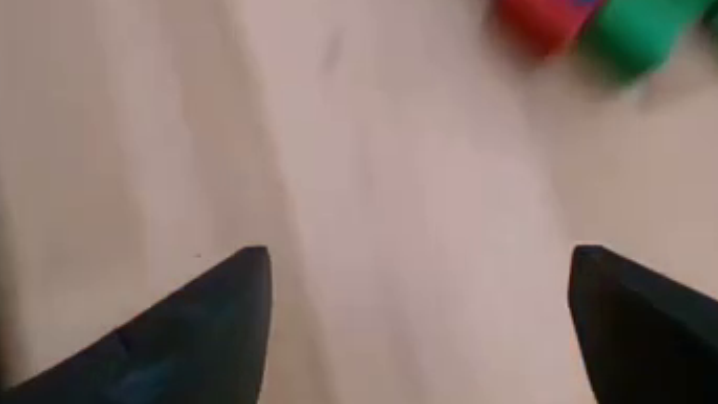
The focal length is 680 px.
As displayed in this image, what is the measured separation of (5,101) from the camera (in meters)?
0.229

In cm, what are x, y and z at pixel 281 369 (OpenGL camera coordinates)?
(-2.5, -5.5, -22.7)

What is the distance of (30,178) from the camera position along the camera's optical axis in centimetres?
22.7

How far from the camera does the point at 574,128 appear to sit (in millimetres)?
253

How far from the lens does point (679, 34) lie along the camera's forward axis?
243mm

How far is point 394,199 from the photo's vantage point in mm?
240

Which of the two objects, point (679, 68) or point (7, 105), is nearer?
point (7, 105)

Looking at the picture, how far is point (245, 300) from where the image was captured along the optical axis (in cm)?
8.8

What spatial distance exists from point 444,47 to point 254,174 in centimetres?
8.5

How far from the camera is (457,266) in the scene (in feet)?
0.785

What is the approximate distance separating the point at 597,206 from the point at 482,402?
0.082 meters

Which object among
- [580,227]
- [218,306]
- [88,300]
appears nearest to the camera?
[218,306]

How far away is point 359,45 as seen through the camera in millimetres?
248

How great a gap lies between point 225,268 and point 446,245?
15.5 cm

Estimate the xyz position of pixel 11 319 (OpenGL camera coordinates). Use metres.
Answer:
(-0.111, -0.037, -0.219)

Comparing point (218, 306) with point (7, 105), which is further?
point (7, 105)

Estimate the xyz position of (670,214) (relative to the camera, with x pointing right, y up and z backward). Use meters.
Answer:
(0.116, -0.005, -0.252)

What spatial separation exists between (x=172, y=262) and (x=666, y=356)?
17.4cm

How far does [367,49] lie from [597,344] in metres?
0.166

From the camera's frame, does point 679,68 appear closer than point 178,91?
No

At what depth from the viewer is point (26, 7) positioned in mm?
235

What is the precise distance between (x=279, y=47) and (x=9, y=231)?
4.31 inches

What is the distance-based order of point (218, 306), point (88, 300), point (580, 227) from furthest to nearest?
point (580, 227), point (88, 300), point (218, 306)
